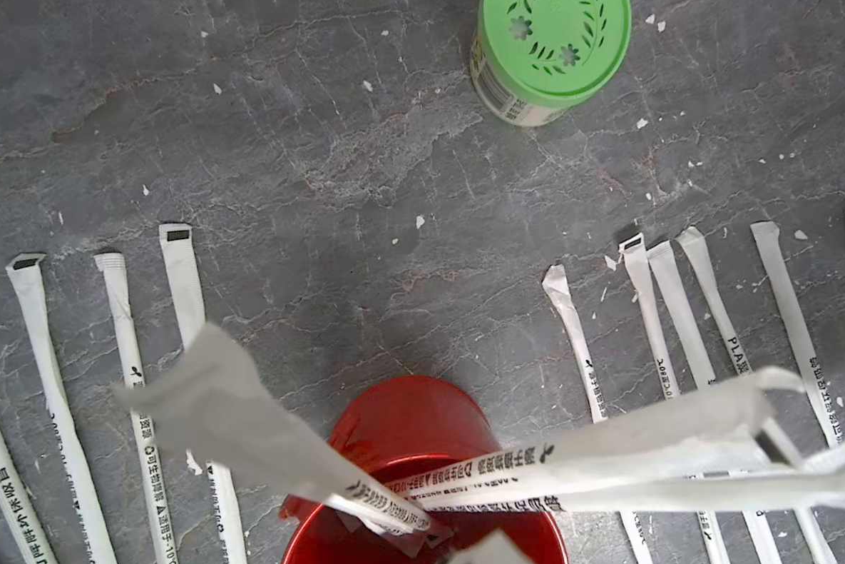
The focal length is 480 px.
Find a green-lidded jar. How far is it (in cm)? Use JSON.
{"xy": [553, 31], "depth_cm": 21.0}
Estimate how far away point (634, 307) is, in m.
0.278
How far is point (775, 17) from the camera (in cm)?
28.1
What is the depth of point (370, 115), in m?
0.247
